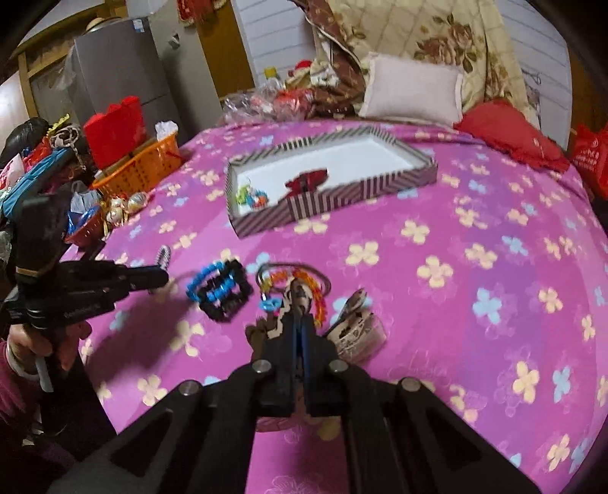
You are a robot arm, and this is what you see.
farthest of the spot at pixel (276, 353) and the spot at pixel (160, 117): The spot at pixel (160, 117).
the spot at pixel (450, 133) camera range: 43.4 centimetres.
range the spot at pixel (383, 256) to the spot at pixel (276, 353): 18.8 centimetres.
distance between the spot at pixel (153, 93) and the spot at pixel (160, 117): 18.7 centimetres.
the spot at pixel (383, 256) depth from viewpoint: 23.9 centimetres.
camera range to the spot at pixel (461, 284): 19.1 centimetres.
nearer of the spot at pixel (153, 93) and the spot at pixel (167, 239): The spot at pixel (167, 239).
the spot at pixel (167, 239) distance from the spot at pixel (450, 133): 69.7 centimetres.
